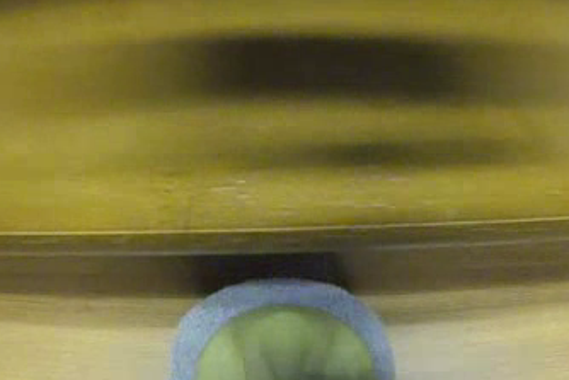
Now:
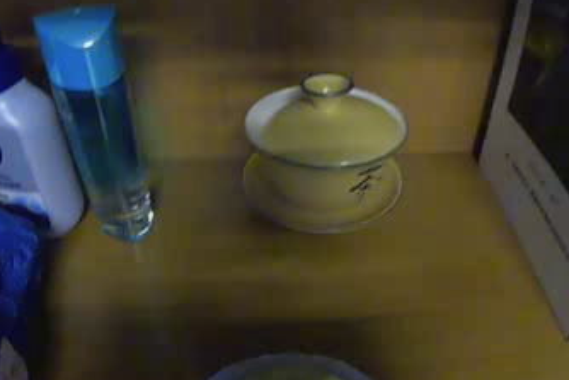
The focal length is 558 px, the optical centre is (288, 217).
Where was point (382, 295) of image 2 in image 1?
out of view
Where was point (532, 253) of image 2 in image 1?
out of view
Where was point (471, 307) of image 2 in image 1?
out of view
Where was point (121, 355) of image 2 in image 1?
out of view
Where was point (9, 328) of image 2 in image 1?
out of view
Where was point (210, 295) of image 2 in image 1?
out of view
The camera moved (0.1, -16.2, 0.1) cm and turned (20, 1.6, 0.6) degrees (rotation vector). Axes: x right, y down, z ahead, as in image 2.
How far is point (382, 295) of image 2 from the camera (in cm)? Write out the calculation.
Same point in image 1: out of view, so can't triangulate
Estimated depth ≈ 27.0 cm
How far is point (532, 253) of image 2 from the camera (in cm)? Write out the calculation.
Same point in image 1: out of view, so can't triangulate
Estimated depth ≈ 28.0 cm
